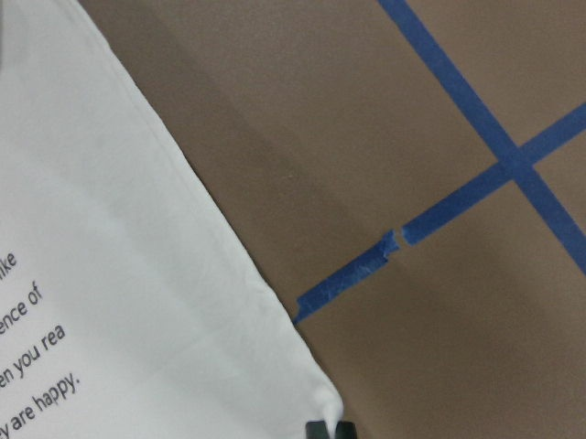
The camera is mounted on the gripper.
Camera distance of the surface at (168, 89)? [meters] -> 0.218 m
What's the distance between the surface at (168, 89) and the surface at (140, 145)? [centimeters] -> 3.3 cm
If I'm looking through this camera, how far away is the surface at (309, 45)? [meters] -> 0.207 m
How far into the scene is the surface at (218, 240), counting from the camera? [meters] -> 0.207 m
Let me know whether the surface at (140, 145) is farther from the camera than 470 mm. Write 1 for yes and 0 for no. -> 0
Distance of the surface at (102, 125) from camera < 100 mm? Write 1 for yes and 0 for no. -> 0
